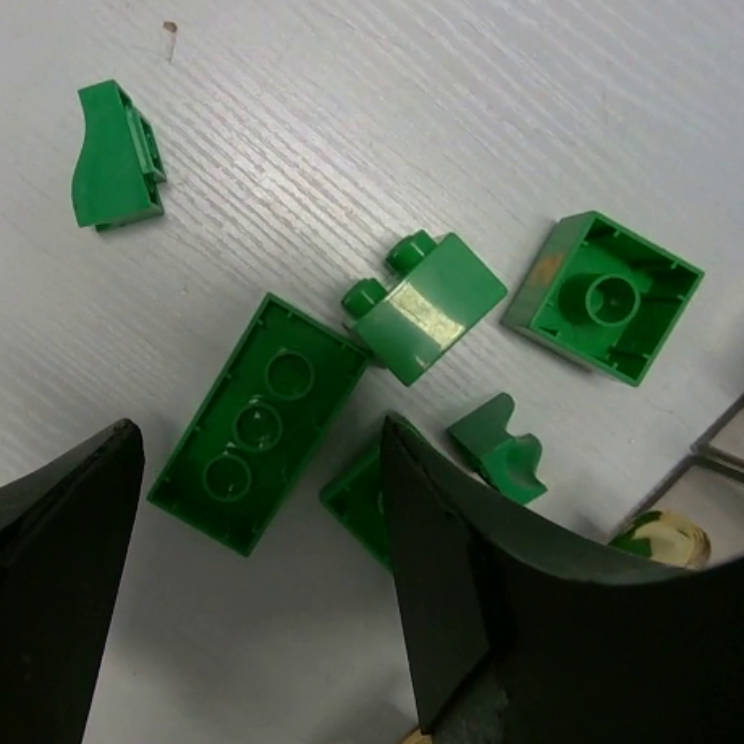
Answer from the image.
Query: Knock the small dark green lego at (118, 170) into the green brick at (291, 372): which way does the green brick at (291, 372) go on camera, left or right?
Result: right
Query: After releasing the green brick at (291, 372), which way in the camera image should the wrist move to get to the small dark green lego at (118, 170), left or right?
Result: left
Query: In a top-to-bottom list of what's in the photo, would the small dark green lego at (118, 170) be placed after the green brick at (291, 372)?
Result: no
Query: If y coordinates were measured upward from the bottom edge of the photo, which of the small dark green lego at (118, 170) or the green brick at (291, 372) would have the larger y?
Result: the small dark green lego
